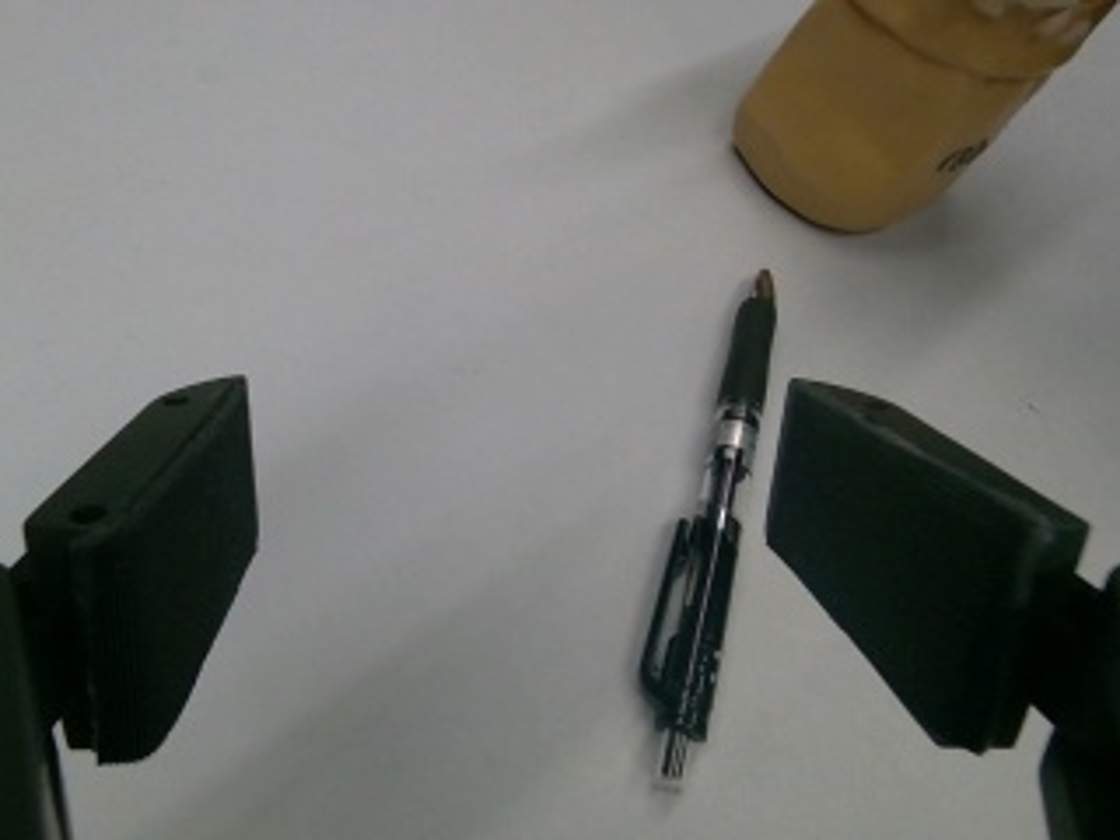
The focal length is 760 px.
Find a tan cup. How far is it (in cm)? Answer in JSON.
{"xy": [894, 82], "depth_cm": 20.9}
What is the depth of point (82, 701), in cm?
7.2
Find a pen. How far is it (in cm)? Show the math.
Position in the image: (684, 638)
Edges: (683, 521), (741, 531)
Apparent size = √((741 - 683)² + (531 - 521)²) = 59 px
Actual size ≈ 1.3 cm
Depth = focal length · actual size / apparent size = 760 · 1.3 / 59 = 16.7 cm
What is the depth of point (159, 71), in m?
0.234
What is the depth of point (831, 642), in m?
0.176
